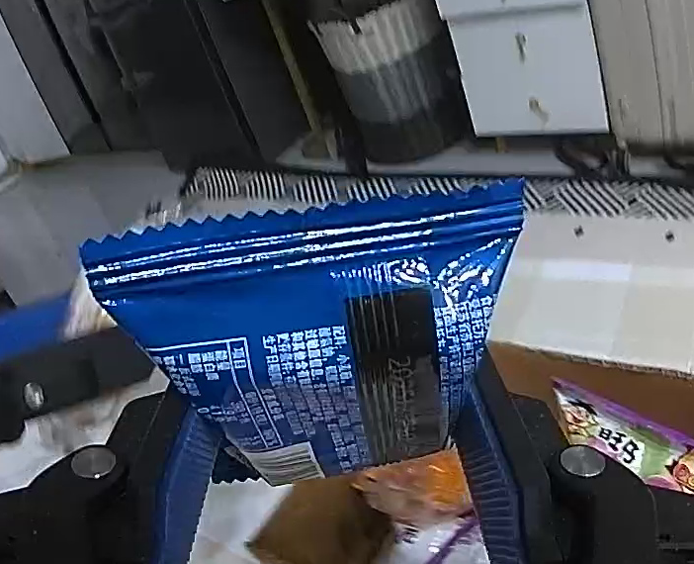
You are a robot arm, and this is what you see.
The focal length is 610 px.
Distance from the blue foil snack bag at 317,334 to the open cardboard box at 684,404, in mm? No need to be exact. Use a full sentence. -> A straight line from the open cardboard box at 684,404 to the blue foil snack bag at 317,334 would be 283 mm long.
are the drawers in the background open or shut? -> shut
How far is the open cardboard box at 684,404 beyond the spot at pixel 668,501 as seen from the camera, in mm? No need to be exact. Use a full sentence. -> From the camera, the open cardboard box at 684,404 is more distant than the spot at pixel 668,501 by 212 mm.
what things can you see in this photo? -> gripper, snack packets, cardboard box, drawers, patterned mat, striped bin or basket
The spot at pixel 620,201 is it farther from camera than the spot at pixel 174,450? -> Yes.
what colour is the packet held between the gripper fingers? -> blue
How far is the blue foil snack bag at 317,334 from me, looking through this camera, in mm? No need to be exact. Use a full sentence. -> The distance from the camera to the blue foil snack bag at 317,334 is 88 mm.
